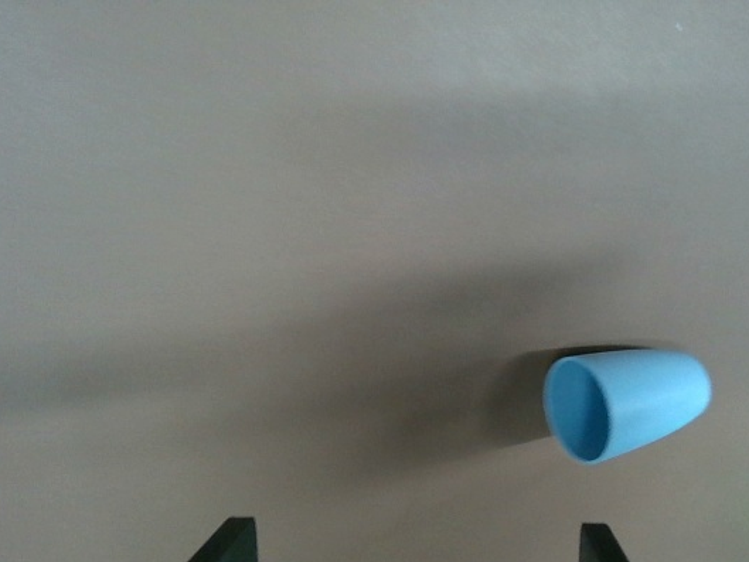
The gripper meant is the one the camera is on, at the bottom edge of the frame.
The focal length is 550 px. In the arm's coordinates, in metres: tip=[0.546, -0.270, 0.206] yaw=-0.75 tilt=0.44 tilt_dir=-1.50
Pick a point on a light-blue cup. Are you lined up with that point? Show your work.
Light-blue cup: pixel (610, 402)
Going straight down, the gripper lands at: (329, 331)
Error right in the image: about 0.170 m
Error up in the image: about -0.053 m
Image right, in the arm's axes = (cos(yaw), sin(yaw)) = (cos(-0.75), sin(-0.75)) = (0.732, -0.682)
Image up, in the arm's axes = (-sin(yaw), cos(yaw)) = (0.682, 0.732)
Move = error right * image right + error up * image up = 0.170 * (0.732, -0.682) + (-0.053) * (0.682, 0.732) = (0.088, -0.155) m
Goal = tip + move = (0.546, -0.270) + (0.088, -0.155) = (0.634, -0.425) m
Distance to move = sqrt(0.088^2 + (-0.155)^2) = 0.178 m
Lined up (within 0.02 m)? 0.178 >= 0.02, so no
